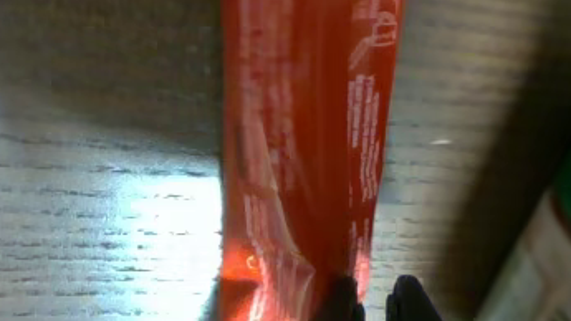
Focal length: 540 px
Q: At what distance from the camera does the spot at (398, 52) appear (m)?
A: The spot at (398, 52) sits about 0.089m away.
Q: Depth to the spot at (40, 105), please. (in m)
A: Roughly 0.086m.
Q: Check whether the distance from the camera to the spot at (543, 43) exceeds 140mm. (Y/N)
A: N
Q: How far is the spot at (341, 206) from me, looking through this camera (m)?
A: That's 0.096m.
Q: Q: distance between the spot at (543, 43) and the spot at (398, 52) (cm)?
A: I'd say 2.9cm.
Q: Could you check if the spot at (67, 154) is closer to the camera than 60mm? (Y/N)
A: N
